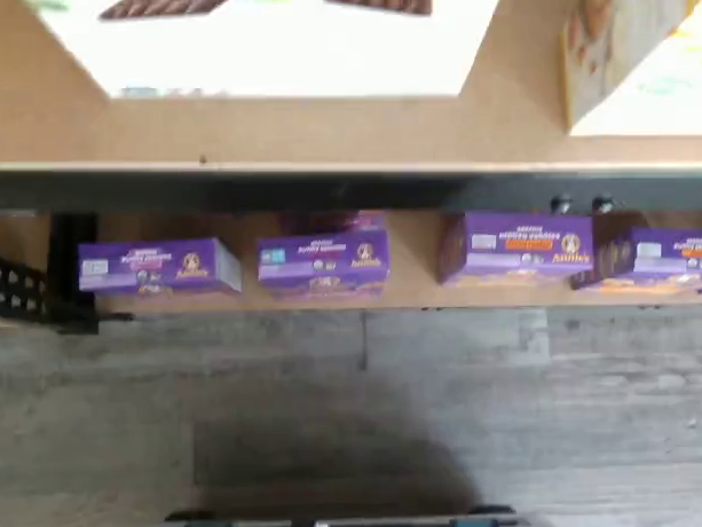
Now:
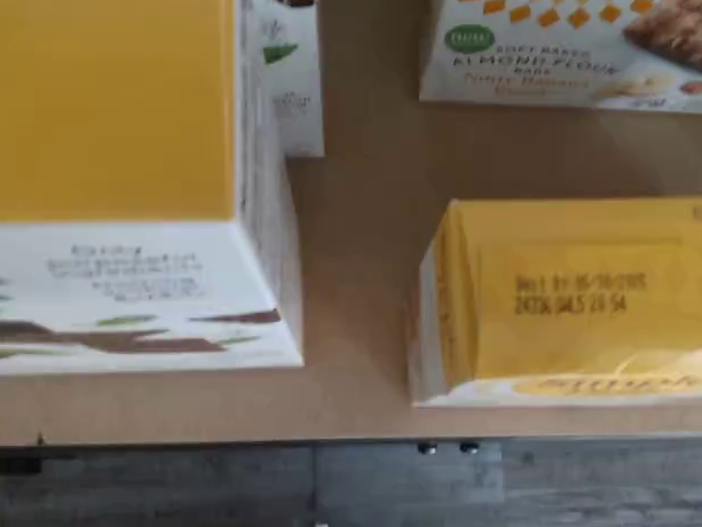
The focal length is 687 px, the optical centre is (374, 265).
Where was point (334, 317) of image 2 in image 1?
[485, 52]
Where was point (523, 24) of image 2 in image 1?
out of view
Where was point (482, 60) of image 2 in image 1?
out of view
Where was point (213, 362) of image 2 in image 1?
[389, 62]
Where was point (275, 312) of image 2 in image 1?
out of view
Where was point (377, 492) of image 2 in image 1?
[425, 354]
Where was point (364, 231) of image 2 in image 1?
out of view
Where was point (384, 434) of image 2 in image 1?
[536, 164]
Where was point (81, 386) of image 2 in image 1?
[239, 112]
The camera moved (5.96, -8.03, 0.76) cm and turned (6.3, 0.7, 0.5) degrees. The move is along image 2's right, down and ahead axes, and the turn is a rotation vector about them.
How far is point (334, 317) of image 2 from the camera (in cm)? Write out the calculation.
Match in image 1: (485, 52)
Lens distortion: small
Without the rotation = (485, 52) rotated by (-6.3, -0.7, -0.5) degrees = (472, 132)
Parallax in y = 132 - 317 = -185 px
Pixels from centre = 132 - 265 = -133 px
Depth = (focal length · move down - pixels from centre · move ahead) / parallax = (687 · (-8.03) - (-133) · 0.76) / (-185) = (-5516.61 - (-101.08)) / (-185) = -5415.53 / (-185) = 29.3 cm
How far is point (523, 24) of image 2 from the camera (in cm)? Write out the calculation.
Match in image 1: out of view, so can't triangulate
Depth by eye ≈ 25.6 cm
